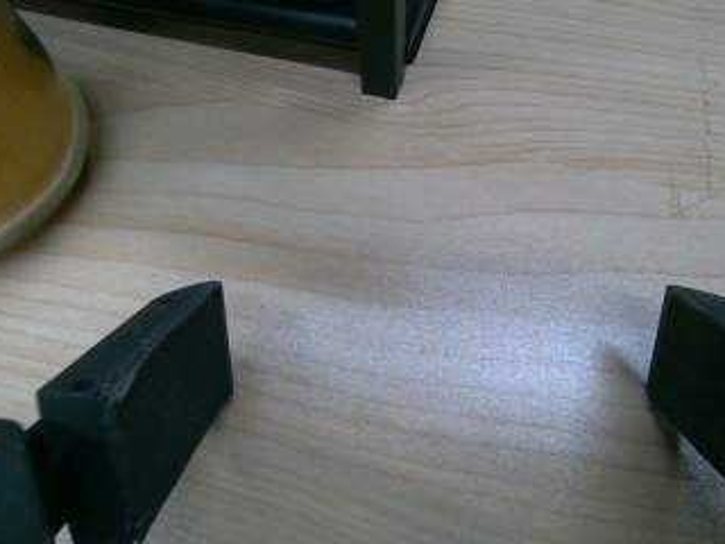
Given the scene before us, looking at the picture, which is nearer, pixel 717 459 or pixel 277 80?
pixel 717 459

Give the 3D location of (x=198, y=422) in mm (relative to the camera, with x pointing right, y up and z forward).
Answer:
(-28, -26, 87)

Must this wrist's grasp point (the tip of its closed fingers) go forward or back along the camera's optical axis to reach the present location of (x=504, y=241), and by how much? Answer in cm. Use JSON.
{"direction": "forward", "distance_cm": 3.8}

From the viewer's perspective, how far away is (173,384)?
0.078 metres

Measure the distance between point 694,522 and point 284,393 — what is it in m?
0.108

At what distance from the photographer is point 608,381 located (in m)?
0.129

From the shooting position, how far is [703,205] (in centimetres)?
14.8

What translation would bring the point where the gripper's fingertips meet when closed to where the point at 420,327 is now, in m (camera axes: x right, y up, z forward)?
(0.000, -0.009, 0.029)

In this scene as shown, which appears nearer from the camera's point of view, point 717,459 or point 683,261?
point 717,459

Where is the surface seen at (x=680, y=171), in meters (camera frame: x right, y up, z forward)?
(0.104, 0.033, 0.154)

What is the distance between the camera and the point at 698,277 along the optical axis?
138 millimetres

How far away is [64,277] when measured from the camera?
0.518 feet

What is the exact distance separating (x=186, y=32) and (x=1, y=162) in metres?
0.089

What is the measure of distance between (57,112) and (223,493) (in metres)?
0.124

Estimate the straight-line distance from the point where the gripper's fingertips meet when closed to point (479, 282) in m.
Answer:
0.038

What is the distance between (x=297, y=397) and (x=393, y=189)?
72 mm

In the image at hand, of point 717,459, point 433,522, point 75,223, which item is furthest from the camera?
point 75,223

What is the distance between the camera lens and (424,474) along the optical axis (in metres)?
0.125

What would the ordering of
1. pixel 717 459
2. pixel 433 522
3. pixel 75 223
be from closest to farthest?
pixel 717 459
pixel 433 522
pixel 75 223

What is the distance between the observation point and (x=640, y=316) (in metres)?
0.135

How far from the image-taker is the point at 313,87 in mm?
182

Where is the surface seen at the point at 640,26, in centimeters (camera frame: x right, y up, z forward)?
(10.8, 9.5, 18.3)

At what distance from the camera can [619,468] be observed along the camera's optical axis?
12.0 cm

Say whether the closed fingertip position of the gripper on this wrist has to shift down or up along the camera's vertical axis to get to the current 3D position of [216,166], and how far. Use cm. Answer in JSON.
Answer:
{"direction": "up", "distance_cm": 4.2}

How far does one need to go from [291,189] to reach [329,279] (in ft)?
0.117

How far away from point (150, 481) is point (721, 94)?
20.5cm
